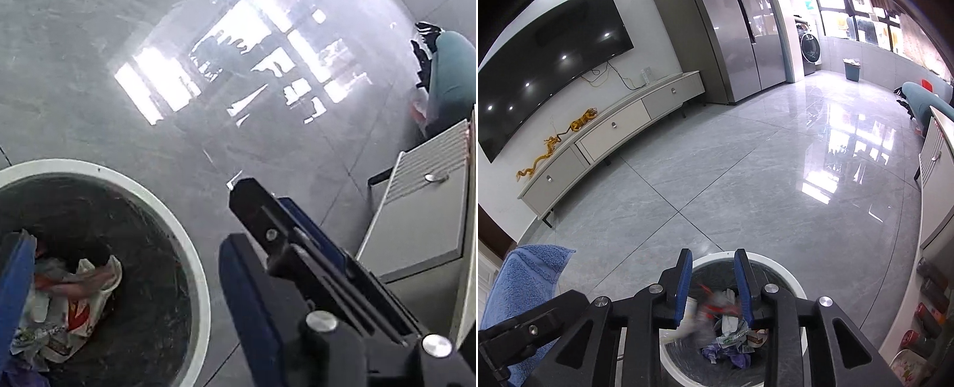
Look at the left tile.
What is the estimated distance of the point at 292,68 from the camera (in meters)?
1.238

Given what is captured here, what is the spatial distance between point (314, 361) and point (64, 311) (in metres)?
0.387

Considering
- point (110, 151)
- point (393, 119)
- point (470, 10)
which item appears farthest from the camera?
point (470, 10)

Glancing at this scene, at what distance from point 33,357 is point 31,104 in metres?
0.415

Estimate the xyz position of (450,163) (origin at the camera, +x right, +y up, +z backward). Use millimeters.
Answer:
(511, 49, -896)

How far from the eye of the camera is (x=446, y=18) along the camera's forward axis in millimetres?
2973

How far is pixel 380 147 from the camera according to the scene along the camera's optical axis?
1.482 m

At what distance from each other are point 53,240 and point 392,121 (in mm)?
1566

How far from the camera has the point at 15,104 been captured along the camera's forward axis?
1.927 feet

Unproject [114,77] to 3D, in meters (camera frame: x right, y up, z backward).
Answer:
(-0.233, 0.221, -0.750)

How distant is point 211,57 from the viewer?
0.982 metres

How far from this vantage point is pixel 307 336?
0.272ft

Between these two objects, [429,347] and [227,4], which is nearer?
[429,347]

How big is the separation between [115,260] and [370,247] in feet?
1.943

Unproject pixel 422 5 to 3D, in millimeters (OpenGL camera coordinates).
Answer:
(1657, 1460, -3008)

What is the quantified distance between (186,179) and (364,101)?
1.007 m

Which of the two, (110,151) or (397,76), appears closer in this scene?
(110,151)

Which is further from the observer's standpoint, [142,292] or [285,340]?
[142,292]

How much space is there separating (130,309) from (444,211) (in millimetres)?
611

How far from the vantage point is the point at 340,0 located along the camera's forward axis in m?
1.904

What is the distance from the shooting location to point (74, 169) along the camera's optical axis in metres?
0.337

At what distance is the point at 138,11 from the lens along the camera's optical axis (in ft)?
2.836

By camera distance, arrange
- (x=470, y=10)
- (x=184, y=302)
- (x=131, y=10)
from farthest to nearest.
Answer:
1. (x=470, y=10)
2. (x=131, y=10)
3. (x=184, y=302)
